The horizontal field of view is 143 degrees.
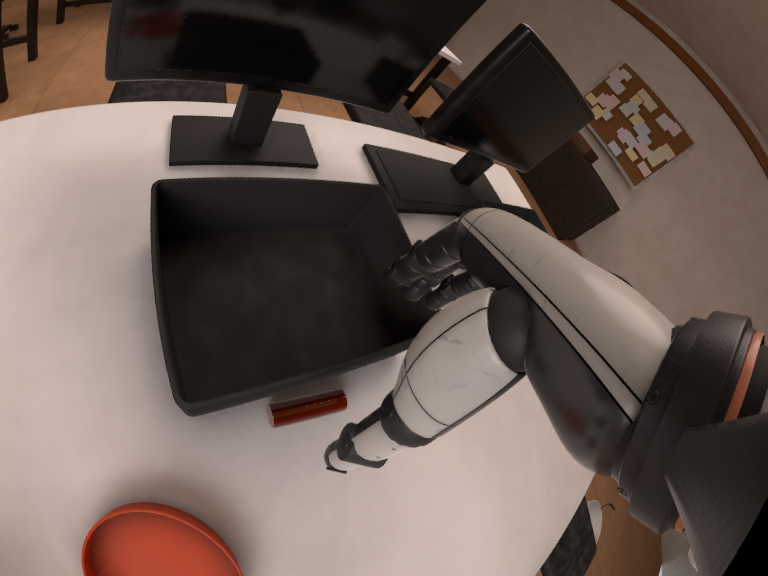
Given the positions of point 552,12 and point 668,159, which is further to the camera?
point 552,12

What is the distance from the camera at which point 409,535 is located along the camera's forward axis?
31.7 cm

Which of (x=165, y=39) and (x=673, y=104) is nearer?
(x=165, y=39)

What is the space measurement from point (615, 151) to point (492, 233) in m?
4.67

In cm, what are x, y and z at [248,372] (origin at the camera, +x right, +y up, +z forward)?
(-15.0, -9.3, 30.9)

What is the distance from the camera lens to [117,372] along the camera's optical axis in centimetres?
22.8

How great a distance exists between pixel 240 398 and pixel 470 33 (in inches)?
276.62

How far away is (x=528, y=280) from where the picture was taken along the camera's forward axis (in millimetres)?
96

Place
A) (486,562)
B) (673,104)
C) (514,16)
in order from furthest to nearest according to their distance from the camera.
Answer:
(514,16) → (673,104) → (486,562)

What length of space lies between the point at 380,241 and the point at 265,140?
0.28 m

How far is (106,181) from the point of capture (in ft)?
0.94

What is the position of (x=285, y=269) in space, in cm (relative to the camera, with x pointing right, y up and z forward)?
(-13.0, 2.4, 39.2)

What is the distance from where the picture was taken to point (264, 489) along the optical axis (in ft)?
0.87

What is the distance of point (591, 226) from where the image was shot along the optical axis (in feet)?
11.63

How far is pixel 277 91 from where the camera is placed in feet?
1.22

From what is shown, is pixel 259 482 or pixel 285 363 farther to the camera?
pixel 285 363

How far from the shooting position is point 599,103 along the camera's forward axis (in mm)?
3053

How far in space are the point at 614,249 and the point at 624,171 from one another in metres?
1.14

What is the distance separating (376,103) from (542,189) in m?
3.81

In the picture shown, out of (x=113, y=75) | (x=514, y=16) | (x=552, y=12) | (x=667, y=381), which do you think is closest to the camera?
(x=667, y=381)

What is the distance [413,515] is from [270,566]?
20.0 centimetres

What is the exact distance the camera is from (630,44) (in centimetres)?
249.0

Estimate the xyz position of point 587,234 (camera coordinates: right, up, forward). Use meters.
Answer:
(3.049, 0.802, 3.873)
